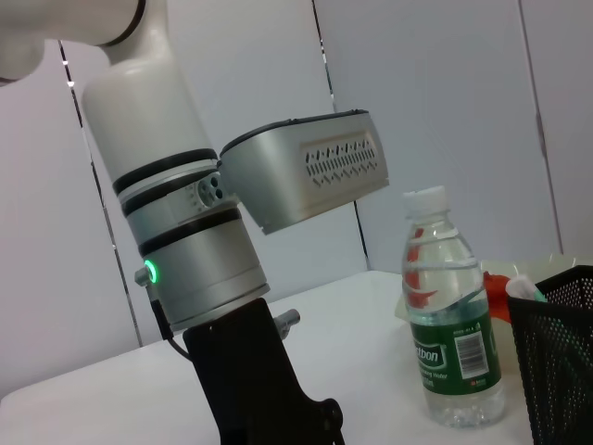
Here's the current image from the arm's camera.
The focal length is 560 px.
With the gripper opened to 6 inches, will the bottle located at <451, 323> fit between the fingers? True or false?
True.
How long do you think the bottle located at <451, 323> is? Answer in inches. Roughly is fine. Don't use digits.
Seven inches.
